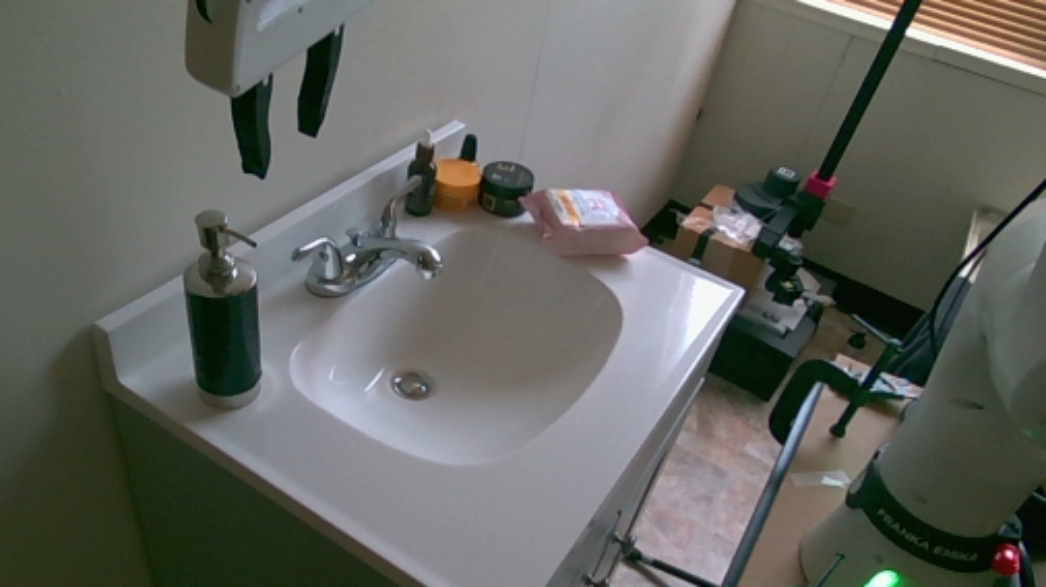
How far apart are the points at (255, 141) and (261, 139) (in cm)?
0.5
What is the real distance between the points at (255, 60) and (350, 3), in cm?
12.1
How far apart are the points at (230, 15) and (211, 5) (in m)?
0.012
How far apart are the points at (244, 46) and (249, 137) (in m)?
0.098
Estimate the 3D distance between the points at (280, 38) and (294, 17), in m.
0.019
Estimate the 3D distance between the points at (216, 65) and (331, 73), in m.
0.159
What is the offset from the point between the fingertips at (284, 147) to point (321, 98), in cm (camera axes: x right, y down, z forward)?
3.0, -4.1, 0.3
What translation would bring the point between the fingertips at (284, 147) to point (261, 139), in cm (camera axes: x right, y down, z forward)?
-0.3, 1.0, -6.2
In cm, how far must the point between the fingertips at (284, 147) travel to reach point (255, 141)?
6.3
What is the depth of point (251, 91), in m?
0.562
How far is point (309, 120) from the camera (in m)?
0.684
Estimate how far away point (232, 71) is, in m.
0.511
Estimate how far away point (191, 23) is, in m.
0.500
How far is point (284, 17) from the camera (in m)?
0.536
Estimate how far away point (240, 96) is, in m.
0.570
